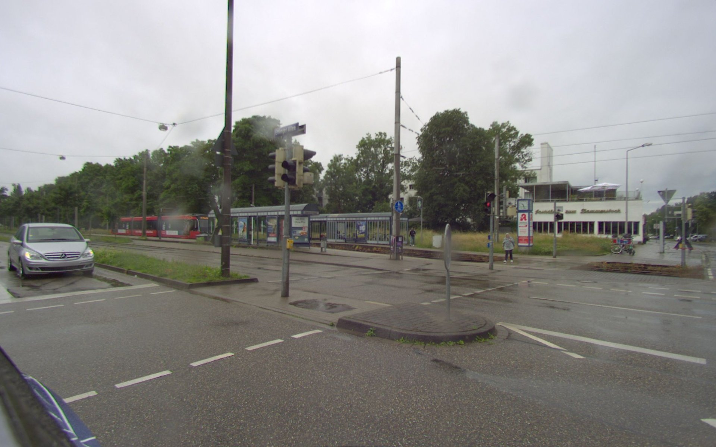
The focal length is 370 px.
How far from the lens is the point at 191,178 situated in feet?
207

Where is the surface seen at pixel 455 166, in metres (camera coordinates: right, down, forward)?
(13.91, -7.30, 50.24)

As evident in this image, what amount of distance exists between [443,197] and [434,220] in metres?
3.66

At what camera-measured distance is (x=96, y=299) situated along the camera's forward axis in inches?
303

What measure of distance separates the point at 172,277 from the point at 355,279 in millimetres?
5394

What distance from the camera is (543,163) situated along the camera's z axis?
69985 mm

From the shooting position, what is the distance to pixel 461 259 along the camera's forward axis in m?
23.6

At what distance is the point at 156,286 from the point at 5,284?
4394 mm

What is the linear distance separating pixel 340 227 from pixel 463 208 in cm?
2216

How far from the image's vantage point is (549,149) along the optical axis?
2862 inches

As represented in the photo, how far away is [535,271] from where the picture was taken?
615 inches

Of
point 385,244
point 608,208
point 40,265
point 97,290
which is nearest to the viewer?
point 97,290

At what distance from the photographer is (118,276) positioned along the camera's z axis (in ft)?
36.6

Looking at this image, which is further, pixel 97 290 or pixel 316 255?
pixel 316 255

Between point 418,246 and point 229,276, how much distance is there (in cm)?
2378

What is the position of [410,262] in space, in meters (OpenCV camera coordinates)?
(2.99, 2.00, 19.17)

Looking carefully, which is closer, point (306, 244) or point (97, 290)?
point (97, 290)

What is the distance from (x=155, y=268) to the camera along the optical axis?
1184 centimetres

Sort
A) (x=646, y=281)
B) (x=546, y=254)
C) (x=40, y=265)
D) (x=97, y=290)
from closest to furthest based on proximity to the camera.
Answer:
(x=97, y=290), (x=40, y=265), (x=646, y=281), (x=546, y=254)

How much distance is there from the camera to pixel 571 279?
12.9m

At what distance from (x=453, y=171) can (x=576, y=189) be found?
17116 millimetres

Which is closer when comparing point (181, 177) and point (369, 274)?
point (369, 274)

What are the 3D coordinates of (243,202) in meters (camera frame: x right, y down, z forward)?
(-16.46, -2.95, 56.33)
